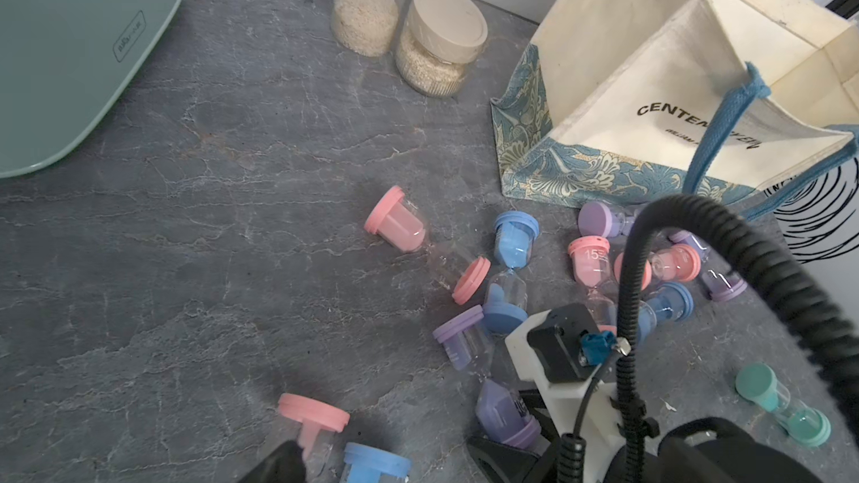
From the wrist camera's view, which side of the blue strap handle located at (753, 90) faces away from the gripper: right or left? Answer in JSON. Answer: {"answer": "right"}
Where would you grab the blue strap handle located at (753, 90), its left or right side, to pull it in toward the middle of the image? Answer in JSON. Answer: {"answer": "left"}
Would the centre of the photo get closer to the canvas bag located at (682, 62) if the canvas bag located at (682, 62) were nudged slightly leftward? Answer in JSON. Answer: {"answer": "yes"}
